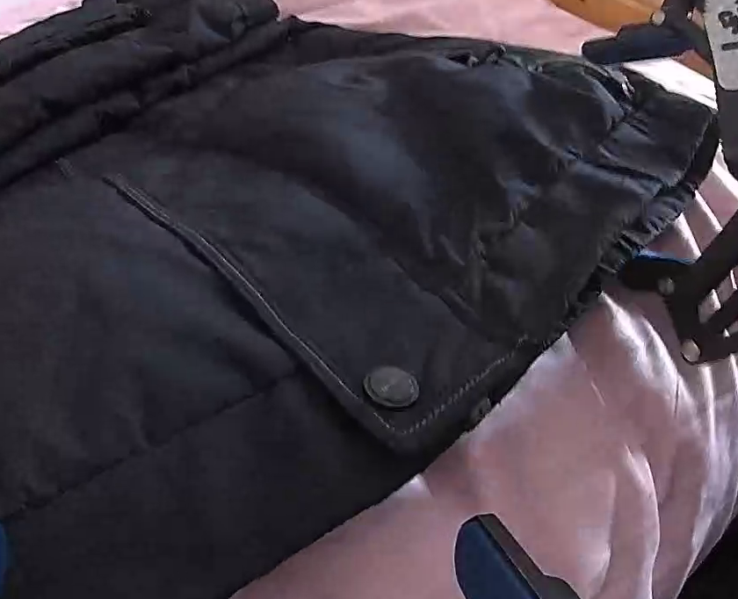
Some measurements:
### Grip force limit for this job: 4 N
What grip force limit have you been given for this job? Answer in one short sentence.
The grip force limit is 4 N.

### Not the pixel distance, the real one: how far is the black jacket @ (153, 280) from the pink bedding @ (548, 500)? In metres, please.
0.128 m.

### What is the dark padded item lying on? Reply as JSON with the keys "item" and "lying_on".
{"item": "dark padded garment", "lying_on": "pink fabric"}

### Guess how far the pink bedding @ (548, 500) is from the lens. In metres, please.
0.143 m.

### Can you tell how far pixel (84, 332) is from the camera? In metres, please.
0.121 m.

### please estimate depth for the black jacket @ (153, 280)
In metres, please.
0.141 m.

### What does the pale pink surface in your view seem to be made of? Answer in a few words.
Soft cloth fabric

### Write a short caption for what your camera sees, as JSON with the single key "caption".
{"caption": "A black padded jacket spread out on pink bedding, with gripper parts at the edges of the view"}

